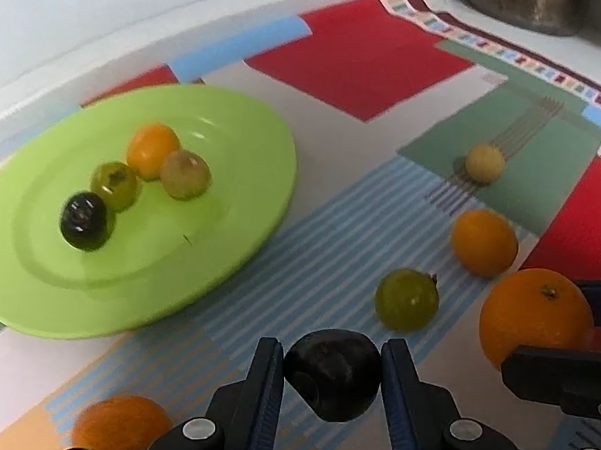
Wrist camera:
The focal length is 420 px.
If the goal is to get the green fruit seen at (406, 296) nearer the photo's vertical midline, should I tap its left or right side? right
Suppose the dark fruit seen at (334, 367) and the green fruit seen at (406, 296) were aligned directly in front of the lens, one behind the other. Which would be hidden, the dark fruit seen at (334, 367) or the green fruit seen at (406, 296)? the green fruit
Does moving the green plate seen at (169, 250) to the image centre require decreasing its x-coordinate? no
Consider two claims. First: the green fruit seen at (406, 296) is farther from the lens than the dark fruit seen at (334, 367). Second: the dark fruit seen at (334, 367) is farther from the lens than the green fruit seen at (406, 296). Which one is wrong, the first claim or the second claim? the second claim
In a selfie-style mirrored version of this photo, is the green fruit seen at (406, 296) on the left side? yes
